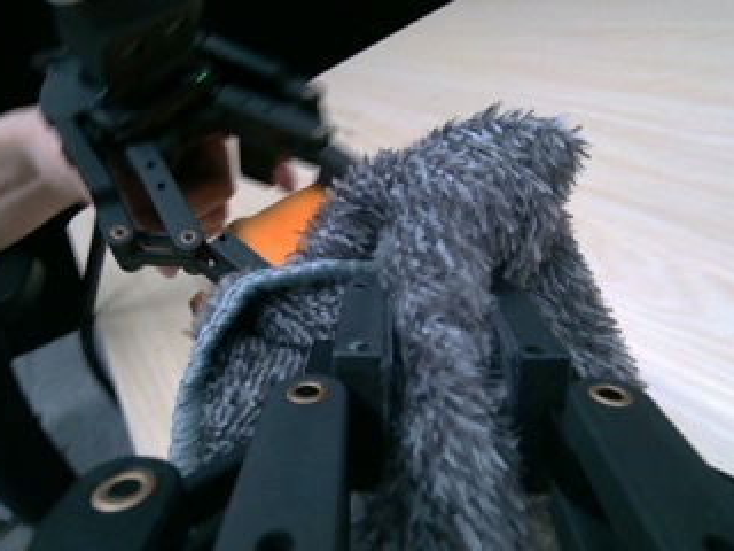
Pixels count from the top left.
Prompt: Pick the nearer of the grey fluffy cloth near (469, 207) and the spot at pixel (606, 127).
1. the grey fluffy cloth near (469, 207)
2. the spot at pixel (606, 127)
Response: 1

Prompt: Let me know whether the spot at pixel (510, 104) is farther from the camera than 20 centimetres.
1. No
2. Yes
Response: 2

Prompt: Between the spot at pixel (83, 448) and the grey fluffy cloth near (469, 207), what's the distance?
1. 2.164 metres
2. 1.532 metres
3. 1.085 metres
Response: 2

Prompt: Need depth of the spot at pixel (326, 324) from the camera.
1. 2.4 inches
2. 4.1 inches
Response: 2

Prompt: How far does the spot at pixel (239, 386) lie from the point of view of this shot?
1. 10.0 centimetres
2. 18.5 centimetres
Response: 1

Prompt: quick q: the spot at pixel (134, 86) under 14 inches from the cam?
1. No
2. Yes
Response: 2

